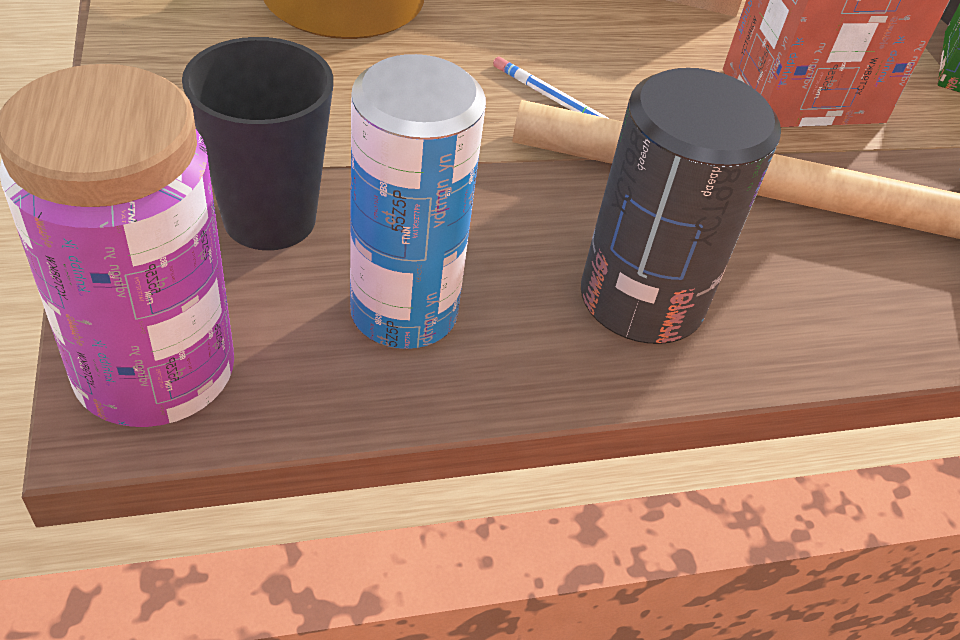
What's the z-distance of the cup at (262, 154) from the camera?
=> Roughly 440 millimeters.
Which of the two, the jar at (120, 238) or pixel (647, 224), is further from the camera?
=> Pixel (647, 224), it's more distant.
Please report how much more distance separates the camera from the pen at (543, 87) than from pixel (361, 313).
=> It's 155 millimeters farther away.
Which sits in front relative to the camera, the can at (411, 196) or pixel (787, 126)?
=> The closer one is the can at (411, 196).
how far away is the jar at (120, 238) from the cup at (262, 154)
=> Looks like 121 millimeters.
